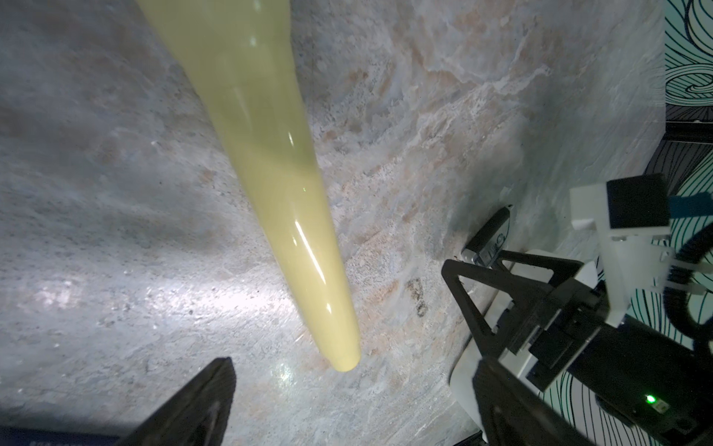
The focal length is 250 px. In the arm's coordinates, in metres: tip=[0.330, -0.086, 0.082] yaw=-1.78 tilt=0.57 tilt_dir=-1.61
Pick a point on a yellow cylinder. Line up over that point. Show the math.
Yellow cylinder: pixel (226, 39)
Going straight down, the gripper lands at: (305, 300)
Offset right in the image ≈ -0.022 m
Offset up in the image ≈ 0.104 m
Image right, in the arm's axes = (cos(yaw), sin(yaw)) = (cos(-1.78), sin(-1.78)) = (-0.208, -0.978)
Image up, in the arm's axes = (-sin(yaw), cos(yaw)) = (0.978, -0.208)
Move = offset right · image right + offset up · image up = -0.022 · (-0.208, -0.978) + 0.104 · (0.978, -0.208) = (0.106, 0.000) m
Goal = tip + move = (0.330, -0.086) + (0.106, 0.000) = (0.436, -0.086) m
Distance to move = √(0.106² + 0.000²) = 0.106 m
Lined up already (within 0.02 m)? 0.106 ≥ 0.02, so no
